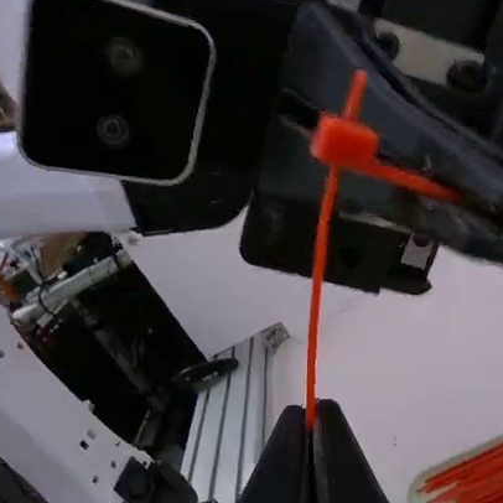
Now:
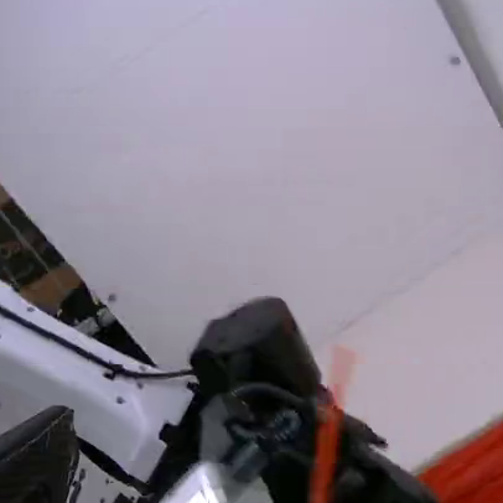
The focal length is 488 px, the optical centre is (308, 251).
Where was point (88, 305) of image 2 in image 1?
[108, 245]
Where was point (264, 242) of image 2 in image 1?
hidden
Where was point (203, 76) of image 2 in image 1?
hidden
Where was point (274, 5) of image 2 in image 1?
out of view
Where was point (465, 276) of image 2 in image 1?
out of view
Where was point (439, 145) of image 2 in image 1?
hidden
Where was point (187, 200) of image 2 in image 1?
hidden
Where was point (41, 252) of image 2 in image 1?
hidden
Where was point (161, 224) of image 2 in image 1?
hidden
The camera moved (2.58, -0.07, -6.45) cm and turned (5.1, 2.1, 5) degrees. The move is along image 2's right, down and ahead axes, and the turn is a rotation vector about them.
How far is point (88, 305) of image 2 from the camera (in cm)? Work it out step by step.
In image 1: (108, 245)
Lens distortion: small
With the camera's turn undone = (108, 245) rotated by (-5.1, -2.1, -5) degrees = (88, 307)
Disparity in y = 307 - 305 = 2 px, too small to triangulate
Depth ≈ 187.6 cm
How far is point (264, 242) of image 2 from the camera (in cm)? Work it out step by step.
In image 1: hidden, so can't triangulate
Depth ≈ 87.5 cm
